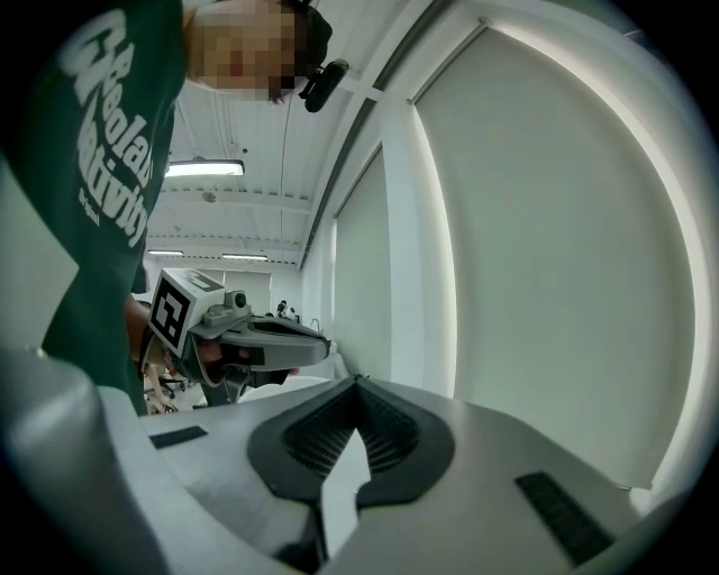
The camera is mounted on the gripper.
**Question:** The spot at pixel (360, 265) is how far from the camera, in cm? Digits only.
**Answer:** 143.5

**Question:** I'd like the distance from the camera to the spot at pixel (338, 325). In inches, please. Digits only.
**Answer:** 74.0

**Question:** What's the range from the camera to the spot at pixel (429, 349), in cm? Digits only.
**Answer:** 56.5

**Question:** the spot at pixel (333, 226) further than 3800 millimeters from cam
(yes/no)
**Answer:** no

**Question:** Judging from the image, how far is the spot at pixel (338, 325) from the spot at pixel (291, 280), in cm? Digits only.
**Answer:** 234.6

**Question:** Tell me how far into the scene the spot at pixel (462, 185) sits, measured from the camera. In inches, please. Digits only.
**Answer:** 22.7

